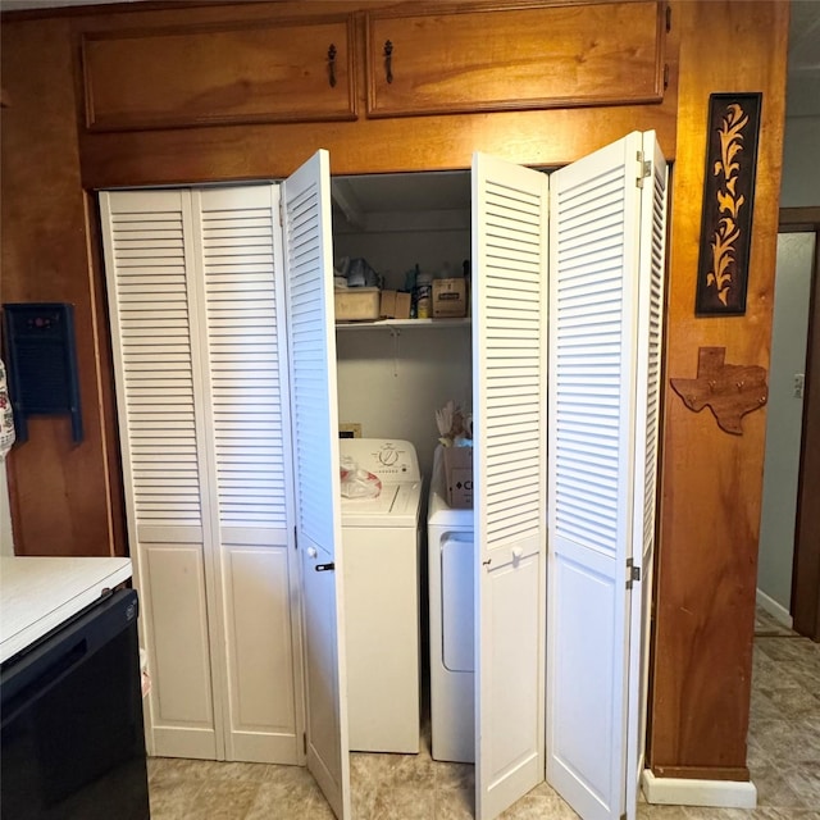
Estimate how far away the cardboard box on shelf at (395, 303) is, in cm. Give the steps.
Edge pixels: (379, 305), (411, 305)
True span ≈ 12.8 cm
Apparent span = 411 − 379 = 32 px
Focal length ≈ 520 px
Depth = focal length × true span ÷ apparent span = 520 × 12.8 ÷ 32 = 208.0 cm
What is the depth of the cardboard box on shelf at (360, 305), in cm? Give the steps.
Edge pixels: (334, 305), (380, 305)
True span ≈ 17.6 cm
Apparent span = 380 − 334 = 46 px
Depth = focal length × true span ÷ apparent span = 520 × 17.6 ÷ 46 = 199.0 cm
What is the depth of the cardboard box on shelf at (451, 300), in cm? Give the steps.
Edge pixels: (449, 278), (449, 318)
True span ≈ 15.4 cm
Apparent span = 318 − 278 = 40 px
Depth = focal length × true span ÷ apparent span = 520 × 15.4 ÷ 40 = 200.2 cm
